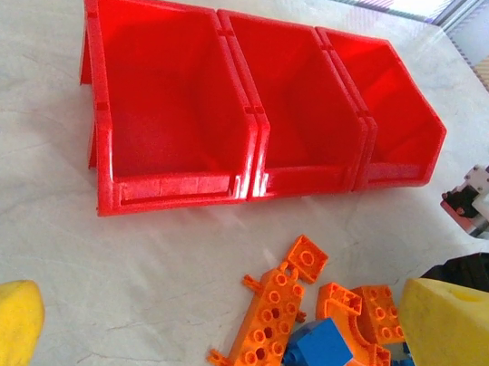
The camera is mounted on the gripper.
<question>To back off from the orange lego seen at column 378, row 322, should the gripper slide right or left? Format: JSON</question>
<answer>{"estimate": "left"}</answer>
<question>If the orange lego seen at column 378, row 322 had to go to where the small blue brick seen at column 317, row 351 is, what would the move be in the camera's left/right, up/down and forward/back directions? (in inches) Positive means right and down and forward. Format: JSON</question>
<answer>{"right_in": -2.5, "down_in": 0.0, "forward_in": -1.7}</answer>
